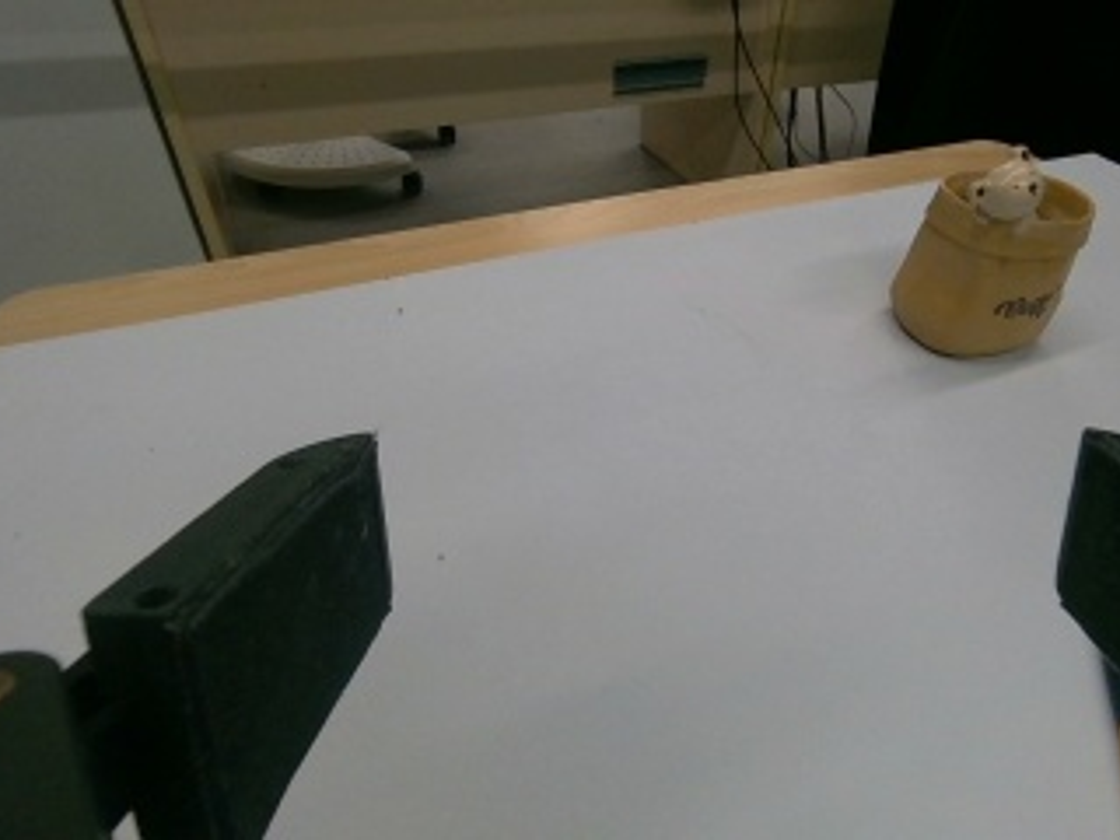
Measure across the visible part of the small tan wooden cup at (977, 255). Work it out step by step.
Real size ≈ 7.5 cm
Opposite edges: (921, 229), (1057, 293)
Size in the image = √((1057 - 921)² + (293 - 229)²) = 150 px
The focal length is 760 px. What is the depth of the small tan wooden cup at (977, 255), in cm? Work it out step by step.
Depth = focal length × real size / size in the image = 760 × 7.5 / 150 = 38.0 cm
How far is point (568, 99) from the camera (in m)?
1.52
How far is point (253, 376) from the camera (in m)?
0.36
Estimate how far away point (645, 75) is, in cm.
155.2
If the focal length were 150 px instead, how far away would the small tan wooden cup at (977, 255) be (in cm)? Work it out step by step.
Depth = focal length × real size / size in the image = 150 × 7.5 / 150 = 7.5 cm
